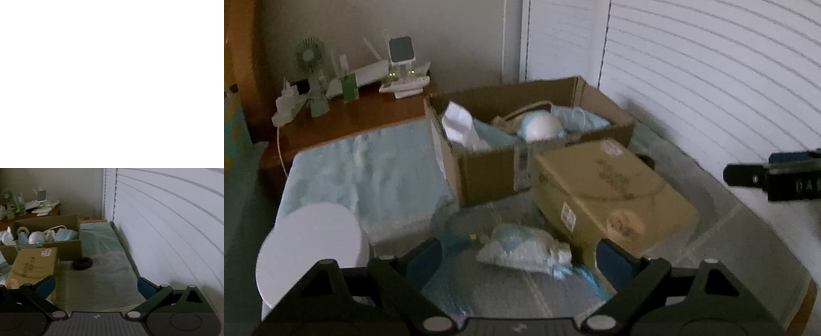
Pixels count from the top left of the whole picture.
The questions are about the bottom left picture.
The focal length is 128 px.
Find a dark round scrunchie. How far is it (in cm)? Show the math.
Location: (82, 263)
Opposite edges: (72, 266), (92, 261)
Span in the image = √((92 - 72)² + (266 - 261)²) = 21 px
Physical span ≈ 4.9 cm
Distance from the camera = focal length × physical span / span in the image = 128 × 4.9 / 21 = 29.9 cm
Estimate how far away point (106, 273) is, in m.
0.273
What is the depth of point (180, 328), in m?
0.039
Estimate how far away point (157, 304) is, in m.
0.063
